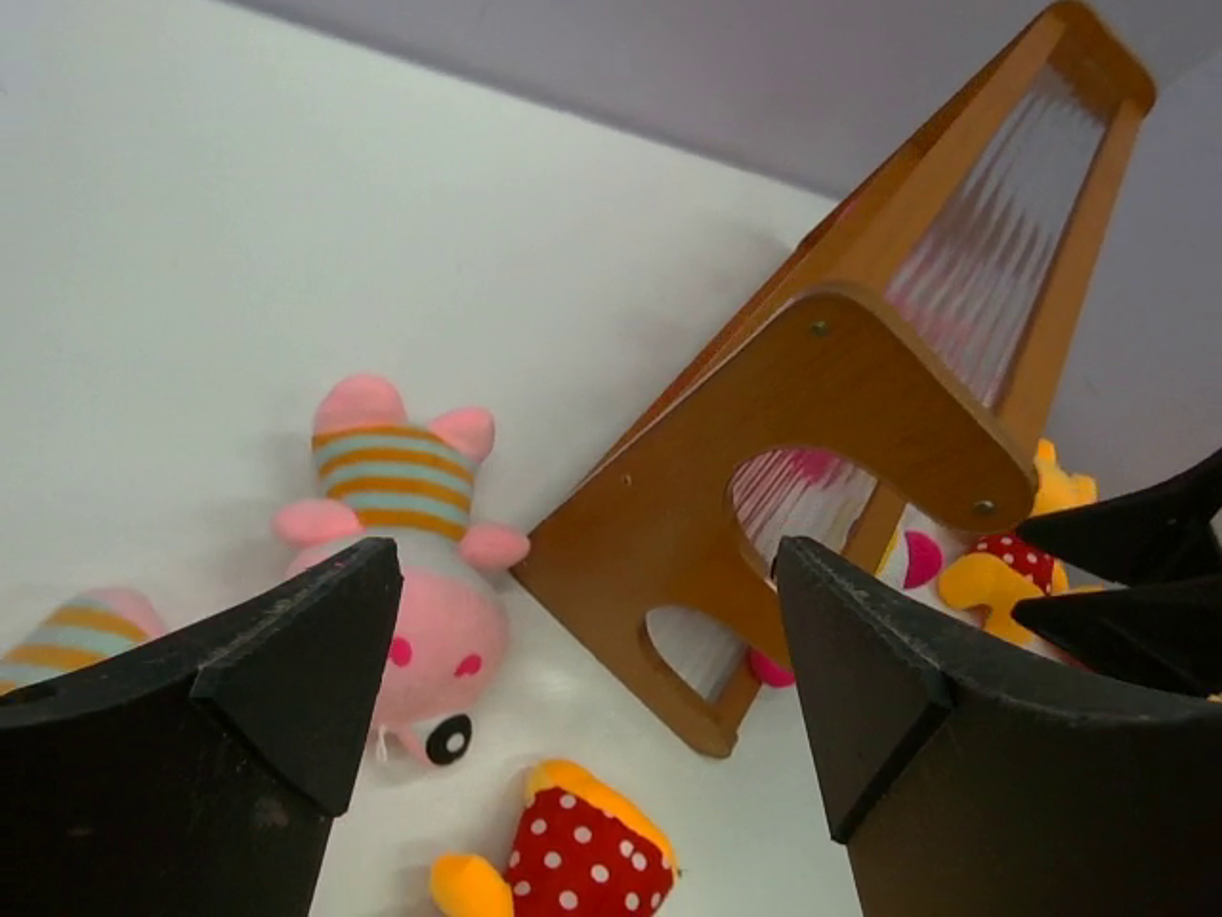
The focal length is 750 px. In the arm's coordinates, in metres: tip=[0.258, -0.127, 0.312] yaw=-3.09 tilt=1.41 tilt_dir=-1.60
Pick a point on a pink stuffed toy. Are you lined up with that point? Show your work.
Pink stuffed toy: pixel (396, 478)
Going straight down, the gripper lands at: (333, 750)
Error right in the image ≈ 0.001 m
Error up in the image ≈ 0.129 m
Image right, in the arm's axes = (cos(yaw), sin(yaw)) = (cos(-3.09), sin(-3.09)) = (-0.999, -0.052)
Image up, in the arm's axes = (-sin(yaw), cos(yaw)) = (0.052, -0.999)
Move = error right × image right + error up × image up = 0.001 × (-0.999, -0.052) + 0.129 × (0.052, -0.999) = (0.006, -0.129) m
Target = tip + move = (0.258, -0.127) + (0.006, -0.129) = (0.264, -0.256) m
Length of the move = √(0.006² + (-0.129)²) = 0.129 m
Lined up (within 0.02 m)? 0.129 ≥ 0.02, so no
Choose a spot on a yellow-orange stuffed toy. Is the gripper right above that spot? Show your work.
Yellow-orange stuffed toy: pixel (587, 854)
Going straight down, the gripper lands at: (333, 750)
Error right in the image ≈ 0.120 m
Error up in the image ≈ -0.049 m
Image right, in the arm's axes = (cos(yaw), sin(yaw)) = (cos(-3.09), sin(-3.09)) = (-0.999, -0.052)
Image up, in the arm's axes = (-sin(yaw), cos(yaw)) = (0.052, -0.999)
Move = error right × image right + error up × image up = 0.120 × (-0.999, -0.052) + (-0.049) × (0.052, -0.999) = (-0.122, 0.043) m
Target = tip + move = (0.258, -0.127) + (-0.122, 0.043) = (0.136, -0.084) m
Length of the move = √((-0.122)² + 0.043²) = 0.129 m
Lined up (within 0.02 m)? 0.129 ≥ 0.02, so no
